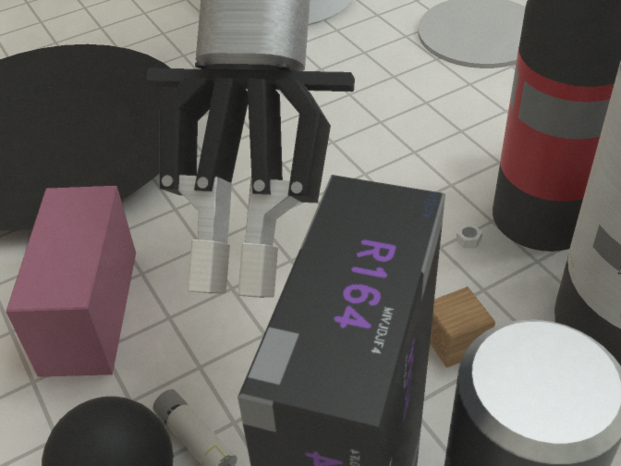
- Work out how far the coaster at (473, 32) is from the camera's viewpoint.
a) 1150 mm
b) 629 mm
- b) 629 mm
- Straight-line distance, the coaster at (473, 32) to the nut at (471, 232)?
a) 136 mm
b) 217 mm
c) 347 mm
d) 85 mm
- b) 217 mm
- does the nut at (471, 232) exceed 250 mm in distance from the camera
a) Yes
b) No
- a) Yes
- What's the z-distance of point (7, 265) from the camera?
a) 481 mm
b) 271 mm
c) 854 mm
- a) 481 mm
- What's the distance to the block at (457, 324) from the camera position?
a) 844 mm
b) 404 mm
c) 584 mm
- b) 404 mm
- Say the depth of the plate at (31, 134).
a) 563 mm
b) 1183 mm
- a) 563 mm
- Would you say point (416, 326) lies more than 120 mm from where the camera is?
a) Yes
b) No
- a) Yes
